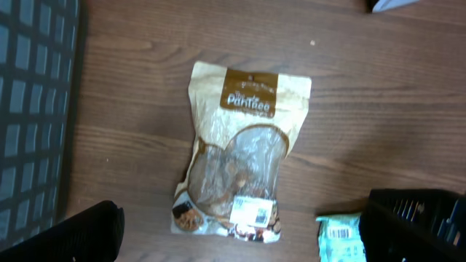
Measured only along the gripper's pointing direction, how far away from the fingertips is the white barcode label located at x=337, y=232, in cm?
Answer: That'd be 15.3 cm.
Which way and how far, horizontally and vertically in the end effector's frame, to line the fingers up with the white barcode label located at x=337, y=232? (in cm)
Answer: Move the gripper 13.7 cm right and 18.7 cm down.
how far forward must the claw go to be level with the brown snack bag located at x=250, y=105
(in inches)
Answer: Around 8.3 in forward.
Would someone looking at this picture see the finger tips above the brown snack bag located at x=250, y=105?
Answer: No.
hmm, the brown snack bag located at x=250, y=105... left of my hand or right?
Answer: Going by the photo, right.
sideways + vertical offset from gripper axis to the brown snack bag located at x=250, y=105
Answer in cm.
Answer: In the end effector's frame, pointing the fingers straight at the brown snack bag located at x=250, y=105 calls for a shift of 1.8 cm right and 2.9 cm down.
